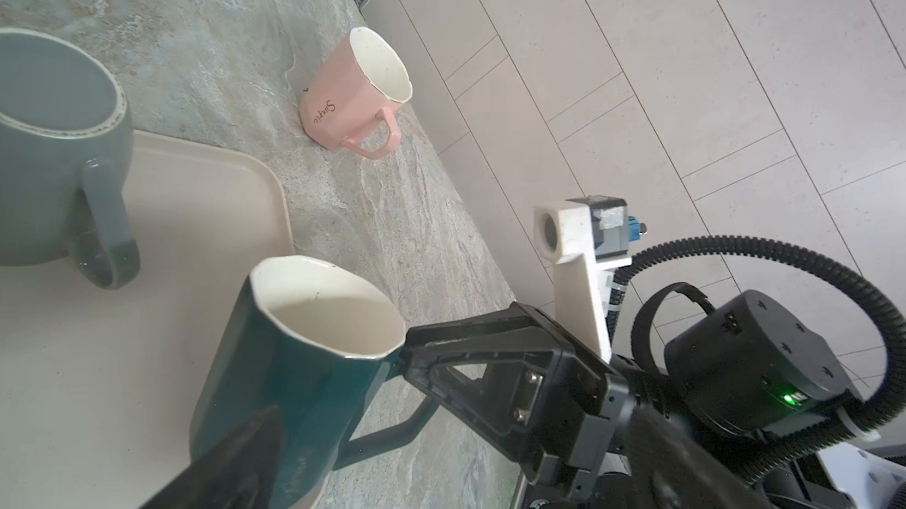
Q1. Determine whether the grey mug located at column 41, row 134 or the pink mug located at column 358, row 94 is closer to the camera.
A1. the grey mug

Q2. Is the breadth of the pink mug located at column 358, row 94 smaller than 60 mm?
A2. no

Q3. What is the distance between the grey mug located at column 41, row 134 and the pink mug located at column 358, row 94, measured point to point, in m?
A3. 0.231 m

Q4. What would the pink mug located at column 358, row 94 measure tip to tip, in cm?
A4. 12.3 cm

